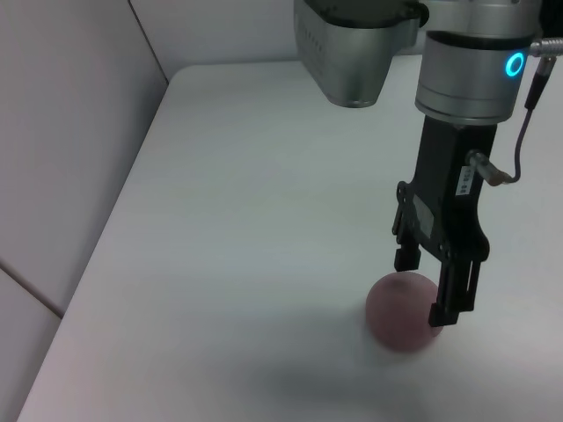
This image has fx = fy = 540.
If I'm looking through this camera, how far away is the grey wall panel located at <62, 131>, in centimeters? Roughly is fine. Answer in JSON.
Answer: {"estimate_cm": 61}
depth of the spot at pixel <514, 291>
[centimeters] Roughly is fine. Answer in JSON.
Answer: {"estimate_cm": 49}
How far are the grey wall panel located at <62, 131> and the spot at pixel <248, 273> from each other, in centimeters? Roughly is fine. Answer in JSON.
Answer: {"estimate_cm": 27}
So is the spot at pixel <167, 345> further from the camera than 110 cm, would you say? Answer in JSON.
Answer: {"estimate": false}
